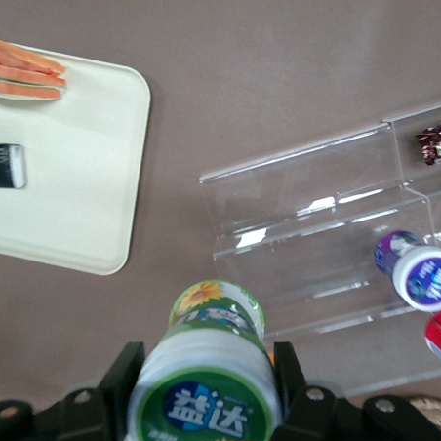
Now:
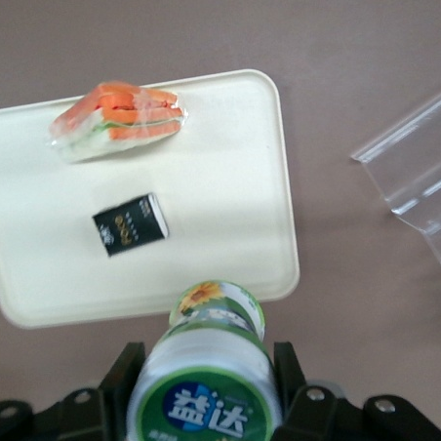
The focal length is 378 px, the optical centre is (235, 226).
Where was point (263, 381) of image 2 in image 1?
moved
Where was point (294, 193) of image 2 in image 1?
[143, 189]
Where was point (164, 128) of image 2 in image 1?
[36, 91]
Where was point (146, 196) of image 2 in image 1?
[9, 146]
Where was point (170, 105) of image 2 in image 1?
[55, 75]
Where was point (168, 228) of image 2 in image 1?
[25, 181]
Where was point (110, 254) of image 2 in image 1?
out of view
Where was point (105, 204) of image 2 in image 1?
out of view
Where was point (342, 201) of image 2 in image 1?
[183, 210]
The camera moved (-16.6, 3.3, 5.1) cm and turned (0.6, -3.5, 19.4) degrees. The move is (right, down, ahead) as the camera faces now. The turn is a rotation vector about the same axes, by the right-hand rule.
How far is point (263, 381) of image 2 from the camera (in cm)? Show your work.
In image 1: it moved, so can't triangulate
Estimated depth ≈ 12.3 cm
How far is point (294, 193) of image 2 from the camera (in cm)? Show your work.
In image 1: (143, 189)
Lens distortion: small
Without the rotation = (143, 189) rotated by (-0.6, 3.5, -19.4) degrees = (160, 222)
Parallax in x = 160 - 294 = -134 px
Pixels from centre = 160 - 235 = -75 px
Depth = (focal length · move right - pixels from centre · move ahead) / parallax = (378 · (-16.6) - (-75) · 5.1) / (-134) = (-6274.8 - (-382.5)) / (-134) = -5892.3 / (-134) = 44.0 cm
